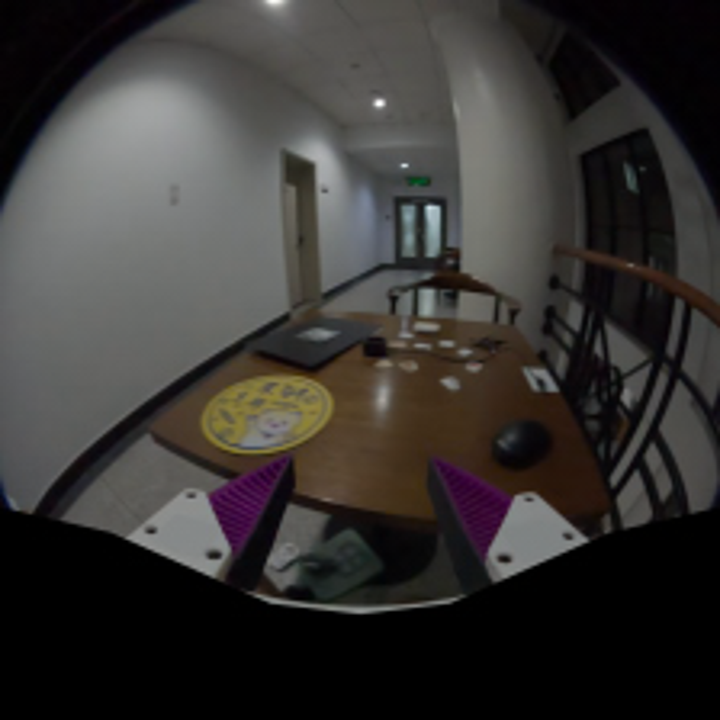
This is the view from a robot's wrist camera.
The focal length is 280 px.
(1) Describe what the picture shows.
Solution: A two-fingered gripper faces a wooden table holding a round yellow item, a flat dark item like a laptop, a dark mouse and several small pieces, with a white-walled corridor behind.
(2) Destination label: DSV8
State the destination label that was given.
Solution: The destination label is DSV8.
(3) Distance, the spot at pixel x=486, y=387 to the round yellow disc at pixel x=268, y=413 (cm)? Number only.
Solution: 39.0
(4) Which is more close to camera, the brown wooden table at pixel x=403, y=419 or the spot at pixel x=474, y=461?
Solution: spot at pixel x=474, y=461
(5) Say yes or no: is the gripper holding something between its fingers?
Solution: No, there is nothing held between the gripper's fingers.
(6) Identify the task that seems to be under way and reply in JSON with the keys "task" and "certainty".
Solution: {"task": "gripper approaching a table with assorted items, possibly to pick up or move one", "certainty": "low"}
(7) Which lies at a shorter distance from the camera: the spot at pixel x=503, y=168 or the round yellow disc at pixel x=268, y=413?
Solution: round yellow disc at pixel x=268, y=413
